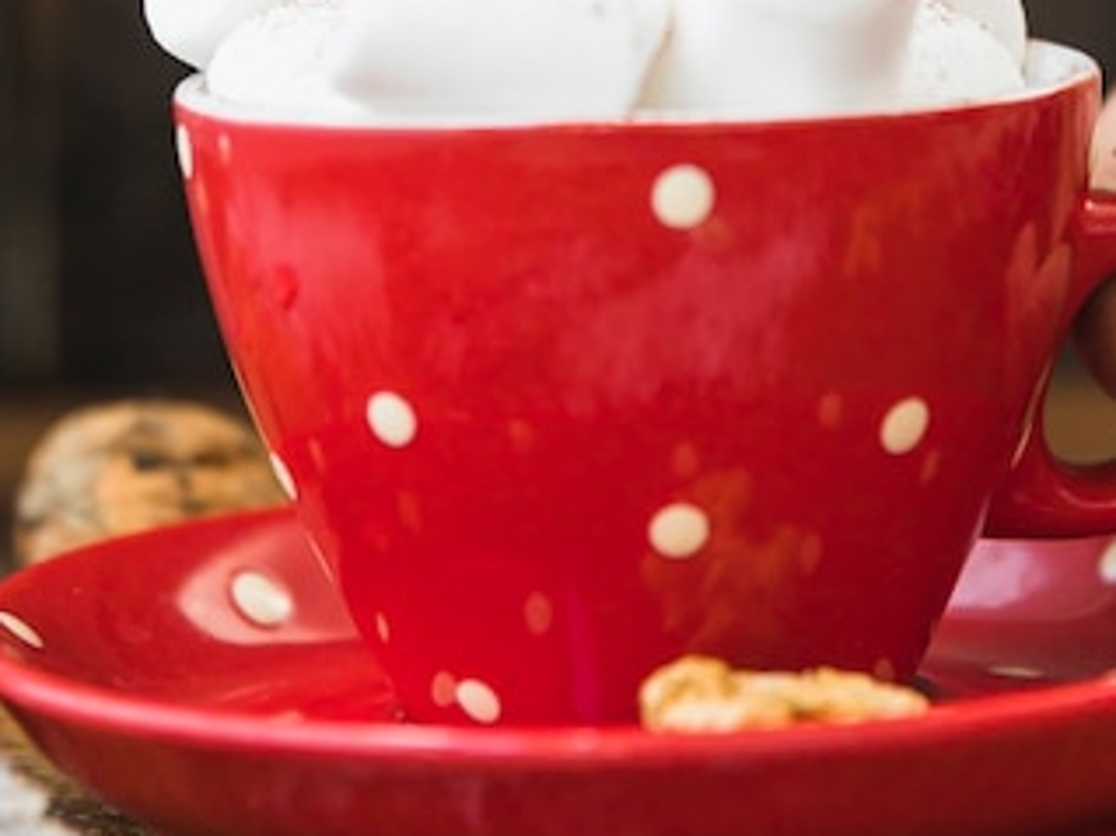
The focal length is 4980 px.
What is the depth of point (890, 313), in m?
0.53
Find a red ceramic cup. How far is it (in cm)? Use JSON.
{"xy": [680, 372], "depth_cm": 51.7}
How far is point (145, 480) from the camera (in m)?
0.69
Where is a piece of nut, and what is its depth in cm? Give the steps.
Pixel: (764, 697)
Edge pixels: (638, 697), (925, 701)
Apparent span = sqrt((925 - 638)**2 + (701 - 697)**2) = 287 px
Actual span ~ 3.0 cm
Distance = focal length * actual span / apparent span = 4980 * 3.0 / 287 = 52.1 cm
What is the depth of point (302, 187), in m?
0.52
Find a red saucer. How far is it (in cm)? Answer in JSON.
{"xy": [624, 806], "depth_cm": 49.5}
